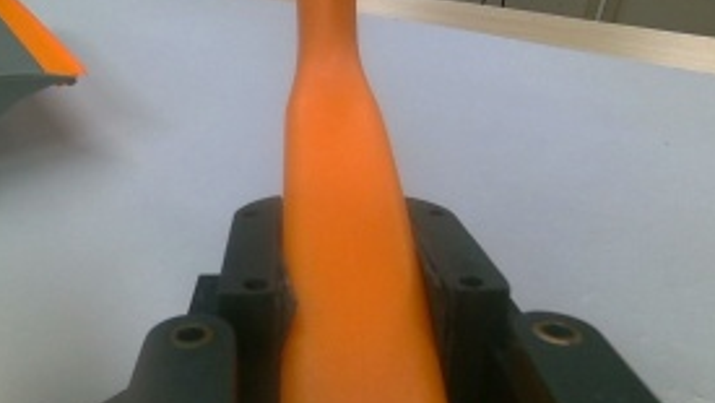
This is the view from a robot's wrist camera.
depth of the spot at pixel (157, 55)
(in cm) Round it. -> 36
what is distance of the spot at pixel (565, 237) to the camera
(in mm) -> 230
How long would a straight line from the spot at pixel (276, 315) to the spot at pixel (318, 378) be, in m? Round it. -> 0.01
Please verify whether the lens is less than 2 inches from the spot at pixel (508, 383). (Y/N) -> N
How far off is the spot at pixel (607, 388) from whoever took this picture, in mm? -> 63
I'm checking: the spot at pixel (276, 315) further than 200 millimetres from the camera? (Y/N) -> N
